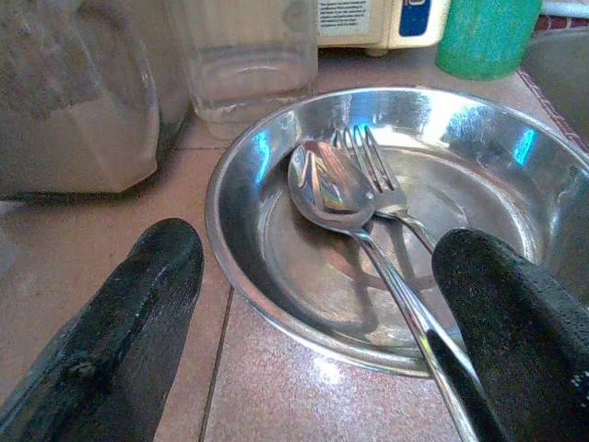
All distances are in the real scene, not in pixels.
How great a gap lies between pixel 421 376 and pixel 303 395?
0.05m

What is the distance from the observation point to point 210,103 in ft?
0.78

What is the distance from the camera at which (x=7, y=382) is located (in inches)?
5.75

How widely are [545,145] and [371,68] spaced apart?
0.15 m

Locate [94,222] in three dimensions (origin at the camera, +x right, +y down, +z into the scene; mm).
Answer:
(-109, 1, 201)

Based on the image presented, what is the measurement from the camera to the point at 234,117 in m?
0.24

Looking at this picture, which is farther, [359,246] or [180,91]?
[180,91]

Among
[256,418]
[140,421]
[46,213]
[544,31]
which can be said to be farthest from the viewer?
[544,31]

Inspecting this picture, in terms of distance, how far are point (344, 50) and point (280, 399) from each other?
27.3cm

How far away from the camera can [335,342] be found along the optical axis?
0.11m

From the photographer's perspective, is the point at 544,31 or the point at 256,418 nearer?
the point at 256,418

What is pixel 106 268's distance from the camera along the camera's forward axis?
0.590 ft

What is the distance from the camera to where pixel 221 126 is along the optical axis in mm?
241

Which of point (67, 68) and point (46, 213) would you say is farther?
point (46, 213)

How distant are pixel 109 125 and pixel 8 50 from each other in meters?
0.04

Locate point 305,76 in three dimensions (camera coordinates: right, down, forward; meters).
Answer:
(0.007, -0.096, 0.245)

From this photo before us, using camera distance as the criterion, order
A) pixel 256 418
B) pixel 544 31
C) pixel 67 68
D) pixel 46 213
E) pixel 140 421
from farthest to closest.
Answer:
pixel 544 31, pixel 46 213, pixel 67 68, pixel 256 418, pixel 140 421

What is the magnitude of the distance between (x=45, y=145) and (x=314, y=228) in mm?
131

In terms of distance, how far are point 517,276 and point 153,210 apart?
18.0 cm

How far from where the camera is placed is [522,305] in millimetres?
68

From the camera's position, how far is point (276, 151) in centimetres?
19.8

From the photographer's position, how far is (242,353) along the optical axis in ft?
0.47

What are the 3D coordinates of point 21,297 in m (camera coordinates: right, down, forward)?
(-0.127, 0.036, 0.172)
